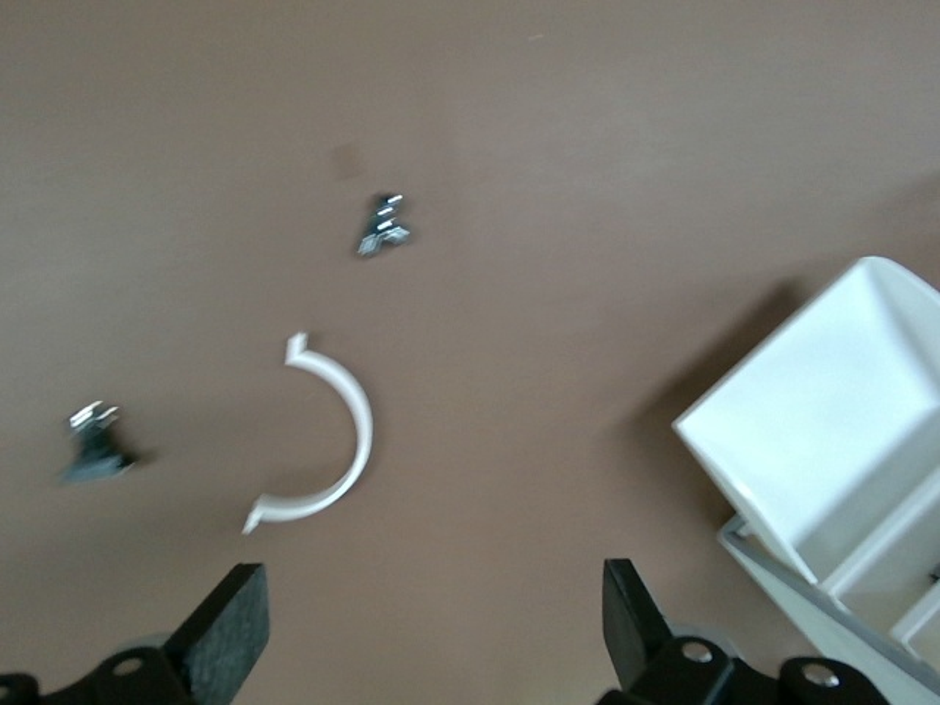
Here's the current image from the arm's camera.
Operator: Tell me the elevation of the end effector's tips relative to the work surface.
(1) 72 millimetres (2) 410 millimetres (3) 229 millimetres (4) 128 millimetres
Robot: (2)
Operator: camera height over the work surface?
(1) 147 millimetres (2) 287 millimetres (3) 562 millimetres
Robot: (3)
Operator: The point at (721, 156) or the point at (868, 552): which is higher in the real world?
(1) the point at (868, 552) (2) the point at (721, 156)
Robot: (1)
